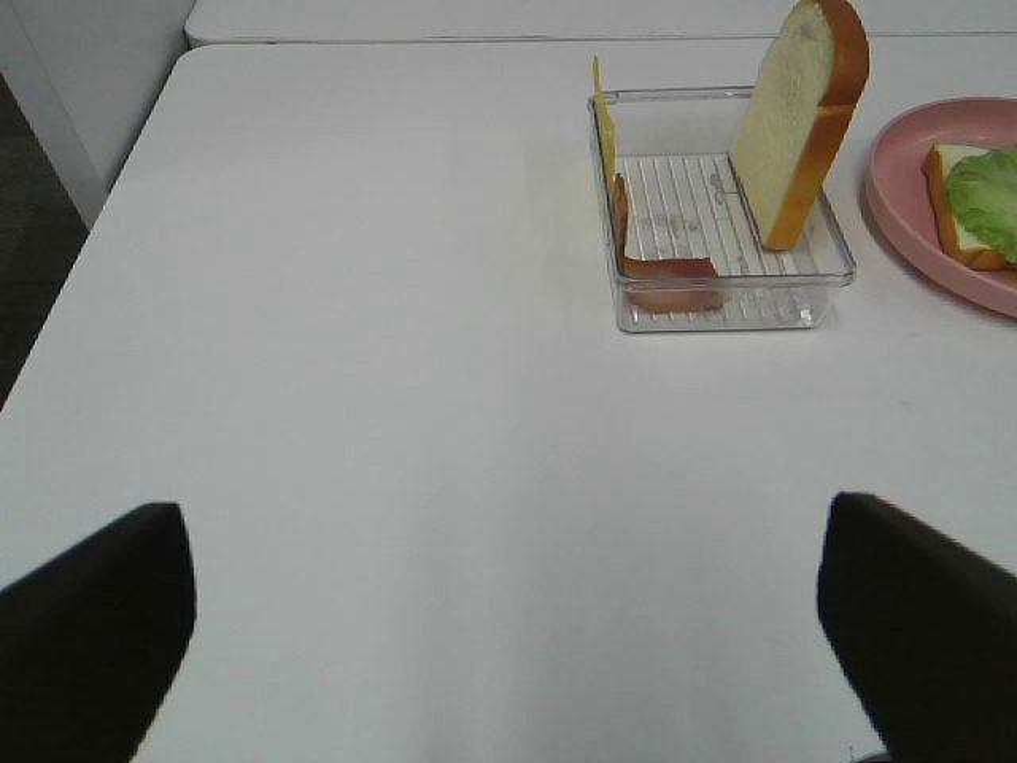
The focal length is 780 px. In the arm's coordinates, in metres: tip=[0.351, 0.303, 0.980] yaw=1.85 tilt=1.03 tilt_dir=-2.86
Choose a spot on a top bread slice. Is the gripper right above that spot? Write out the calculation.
Top bread slice: pixel (814, 72)
Where the gripper would land: below the picture
Offset right in the picture: about 0.177 m
Offset up in the picture: about 0.350 m
Picture right, in the arm's axes = (cos(yaw), sin(yaw)) = (cos(1.85), sin(1.85)) = (-0.276, 0.961)
Picture up, in the arm's axes = (-sin(yaw), cos(yaw)) = (-0.961, -0.276)
Move = offset right * picture right + offset up * picture up = 0.177 * (-0.276, 0.961) + 0.350 * (-0.961, -0.276) = (-0.385, 0.073) m
Target = tip + move = (0.351, 0.303) + (-0.385, 0.073) = (-0.034, 0.376) m
Distance to move = sqrt((-0.385)^2 + 0.073^2) = 0.392 m
Lined up (within 0.02 m)? 0.392 >= 0.02, so no
